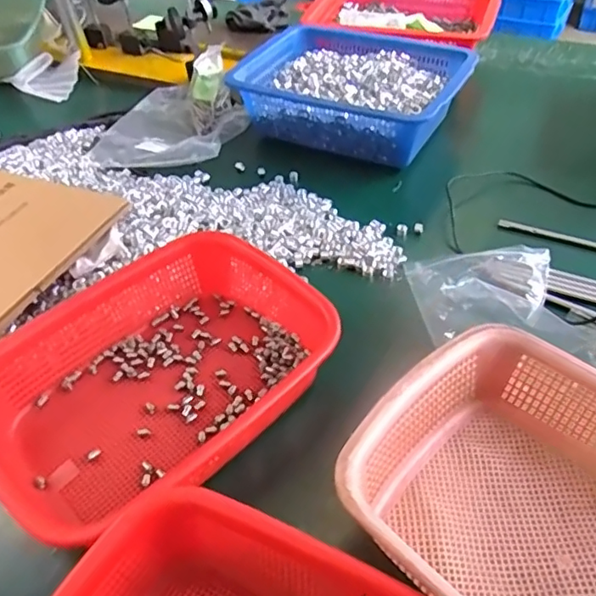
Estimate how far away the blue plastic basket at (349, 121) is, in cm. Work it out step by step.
Edge pixels: (227, 73), (448, 110)
Real size ≈ 33.5 cm
Apparent size = √((448 - 227)² + (110 - 73)²) = 224 px
Focal length ≈ 560 px
Depth = focal length · real size / apparent size = 560 · 33.5 / 224 = 83.8 cm
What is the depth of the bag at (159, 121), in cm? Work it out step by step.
Edge pixels: (93, 144), (249, 124)
Real size ≈ 22.8 cm
Apparent size = √((249 - 93)² + (144 - 124)²) = 157 px
Depth = focal length · real size / apparent size = 560 · 22.8 / 157 = 81.3 cm
